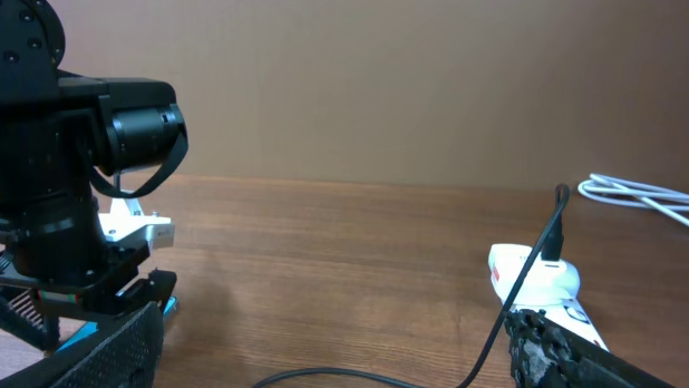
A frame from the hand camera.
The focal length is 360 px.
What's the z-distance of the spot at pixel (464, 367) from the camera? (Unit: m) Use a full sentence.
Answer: The spot at pixel (464, 367) is at a depth of 0.299 m.
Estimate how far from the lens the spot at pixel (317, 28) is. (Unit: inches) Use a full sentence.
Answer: In this image, the depth of the spot at pixel (317, 28) is roughly 21.4 in.
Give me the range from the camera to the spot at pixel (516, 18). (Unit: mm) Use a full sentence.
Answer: The depth of the spot at pixel (516, 18) is 509 mm.
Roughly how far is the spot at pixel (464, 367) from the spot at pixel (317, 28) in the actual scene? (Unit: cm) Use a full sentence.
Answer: In the real scene, the spot at pixel (464, 367) and the spot at pixel (317, 28) are separated by 48.4 cm, point to point.
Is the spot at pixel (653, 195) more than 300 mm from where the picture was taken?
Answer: yep
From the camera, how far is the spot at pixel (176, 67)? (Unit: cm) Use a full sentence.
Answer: The spot at pixel (176, 67) sits 59.4 cm from the camera.
